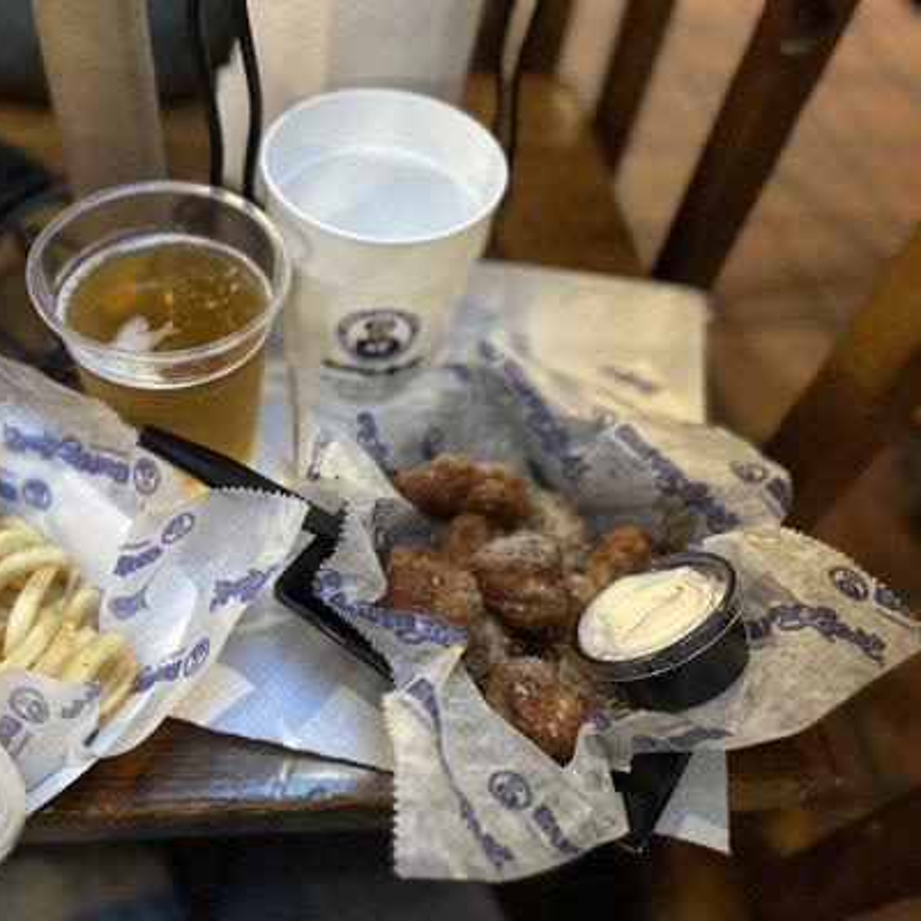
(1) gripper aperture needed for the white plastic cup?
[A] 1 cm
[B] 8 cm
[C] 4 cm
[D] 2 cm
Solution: B
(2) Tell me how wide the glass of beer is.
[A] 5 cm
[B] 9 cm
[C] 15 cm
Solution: B
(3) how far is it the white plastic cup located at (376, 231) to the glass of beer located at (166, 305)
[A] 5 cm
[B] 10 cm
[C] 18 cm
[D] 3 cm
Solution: B
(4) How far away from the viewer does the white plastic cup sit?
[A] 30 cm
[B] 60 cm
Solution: B
